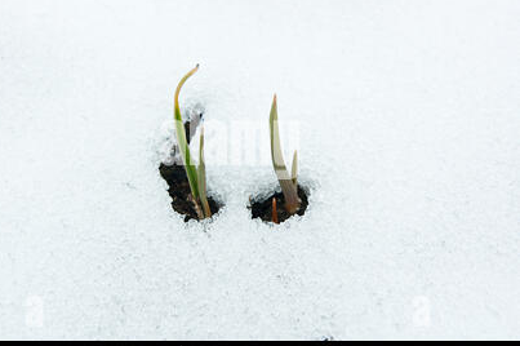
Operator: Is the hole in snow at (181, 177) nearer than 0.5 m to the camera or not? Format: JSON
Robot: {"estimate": true}
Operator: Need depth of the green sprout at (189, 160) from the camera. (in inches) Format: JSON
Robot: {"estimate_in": 11.8}
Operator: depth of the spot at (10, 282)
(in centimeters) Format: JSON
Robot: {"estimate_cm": 33.3}
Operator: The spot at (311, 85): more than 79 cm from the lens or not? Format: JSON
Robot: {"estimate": false}
